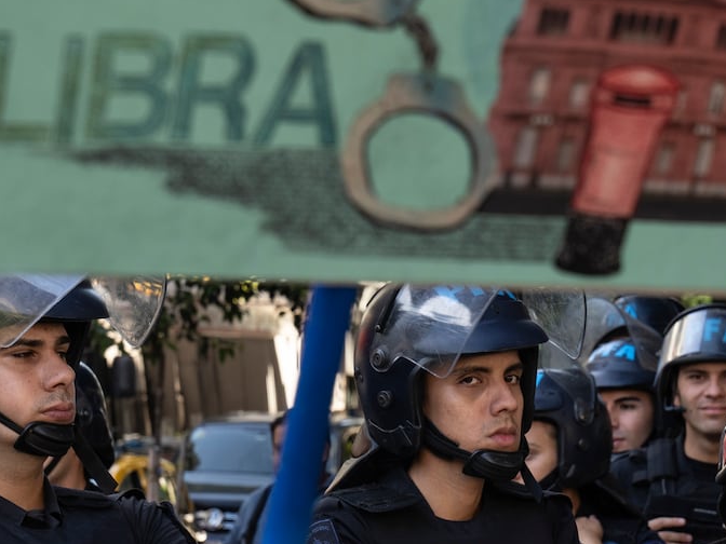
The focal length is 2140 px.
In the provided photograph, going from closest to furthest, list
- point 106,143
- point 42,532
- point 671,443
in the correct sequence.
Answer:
point 106,143, point 42,532, point 671,443

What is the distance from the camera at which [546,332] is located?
4838 millimetres

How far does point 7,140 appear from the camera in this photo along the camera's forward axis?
1895 mm

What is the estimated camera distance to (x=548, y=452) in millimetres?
6188

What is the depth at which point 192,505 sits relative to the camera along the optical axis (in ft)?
65.5

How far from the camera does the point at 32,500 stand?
13.4ft

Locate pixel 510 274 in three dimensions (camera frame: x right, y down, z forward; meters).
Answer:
(0.14, 0.00, 2.03)

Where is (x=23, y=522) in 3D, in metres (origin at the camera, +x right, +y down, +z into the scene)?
(-0.63, 0.47, 3.99)

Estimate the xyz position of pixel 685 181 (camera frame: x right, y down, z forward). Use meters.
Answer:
(0.31, -0.09, 2.09)

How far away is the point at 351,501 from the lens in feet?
14.9

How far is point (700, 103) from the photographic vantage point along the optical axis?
6.91 ft

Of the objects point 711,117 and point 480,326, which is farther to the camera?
point 480,326

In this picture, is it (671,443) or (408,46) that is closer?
(408,46)

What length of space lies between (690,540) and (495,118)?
451cm

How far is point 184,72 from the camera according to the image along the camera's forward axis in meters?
1.97

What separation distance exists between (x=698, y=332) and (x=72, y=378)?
132 inches

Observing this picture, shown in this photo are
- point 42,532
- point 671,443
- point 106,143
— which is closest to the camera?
point 106,143

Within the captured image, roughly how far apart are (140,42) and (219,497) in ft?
59.7

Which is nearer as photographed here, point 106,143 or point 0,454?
point 106,143

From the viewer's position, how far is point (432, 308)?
15.2 ft

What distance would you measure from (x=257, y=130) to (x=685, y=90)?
0.43m

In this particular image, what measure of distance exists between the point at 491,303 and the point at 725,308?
110 inches

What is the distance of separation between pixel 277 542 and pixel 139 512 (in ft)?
6.08
